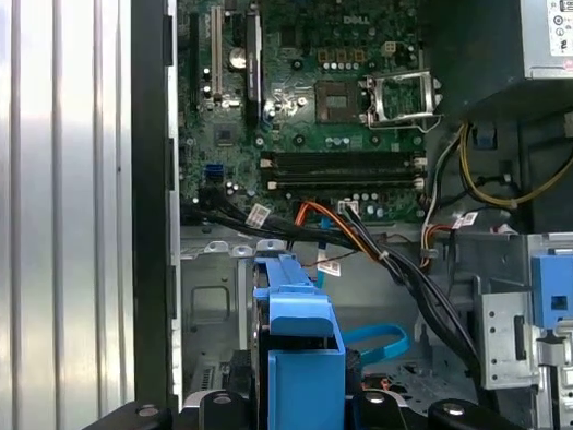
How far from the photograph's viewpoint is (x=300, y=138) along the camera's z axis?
1.380ft

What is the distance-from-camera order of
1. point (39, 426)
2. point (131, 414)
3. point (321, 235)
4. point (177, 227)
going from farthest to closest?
point (39, 426) > point (321, 235) > point (177, 227) > point (131, 414)

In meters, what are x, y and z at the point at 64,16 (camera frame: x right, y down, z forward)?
(-0.222, -0.199, 0.415)

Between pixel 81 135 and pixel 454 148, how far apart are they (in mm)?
367

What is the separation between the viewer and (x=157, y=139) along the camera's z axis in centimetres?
24.9

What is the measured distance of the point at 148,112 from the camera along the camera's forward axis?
249 mm

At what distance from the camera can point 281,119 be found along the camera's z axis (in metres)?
0.420

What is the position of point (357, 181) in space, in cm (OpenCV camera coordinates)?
(6.7, -3.2, 41.6)

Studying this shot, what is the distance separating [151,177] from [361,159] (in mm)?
231

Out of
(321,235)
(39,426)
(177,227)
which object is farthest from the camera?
(39,426)

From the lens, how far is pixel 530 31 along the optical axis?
0.299m

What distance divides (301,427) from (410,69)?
39.8 cm

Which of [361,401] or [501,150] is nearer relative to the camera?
[361,401]

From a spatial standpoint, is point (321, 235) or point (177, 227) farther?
point (321, 235)

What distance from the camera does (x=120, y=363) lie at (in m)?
0.413

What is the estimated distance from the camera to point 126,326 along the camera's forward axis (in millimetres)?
413

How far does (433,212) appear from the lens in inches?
16.86

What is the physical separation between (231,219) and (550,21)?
0.882ft

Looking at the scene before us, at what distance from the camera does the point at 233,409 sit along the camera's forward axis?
10.7 centimetres

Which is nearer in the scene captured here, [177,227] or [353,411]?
[353,411]

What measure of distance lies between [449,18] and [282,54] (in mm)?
156

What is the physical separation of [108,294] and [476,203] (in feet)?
1.230

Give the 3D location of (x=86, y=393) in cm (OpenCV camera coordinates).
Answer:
(-19.2, 17.2, 40.8)
